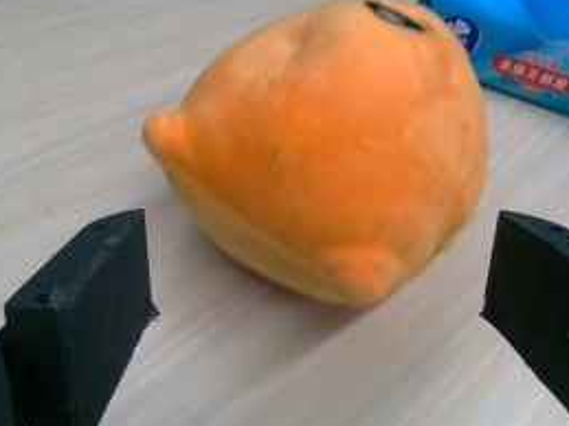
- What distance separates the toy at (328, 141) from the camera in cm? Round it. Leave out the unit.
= 16
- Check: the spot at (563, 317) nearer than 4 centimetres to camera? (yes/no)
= no
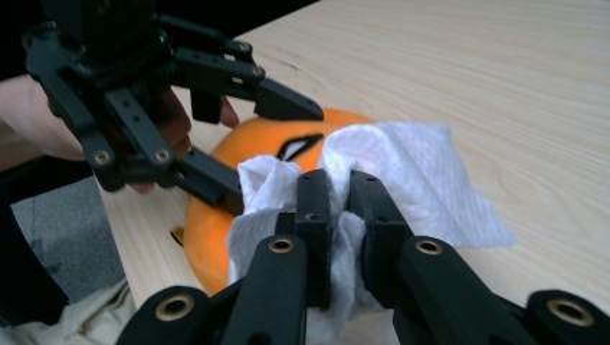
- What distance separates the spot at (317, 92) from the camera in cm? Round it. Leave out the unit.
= 35
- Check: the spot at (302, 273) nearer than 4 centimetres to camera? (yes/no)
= no
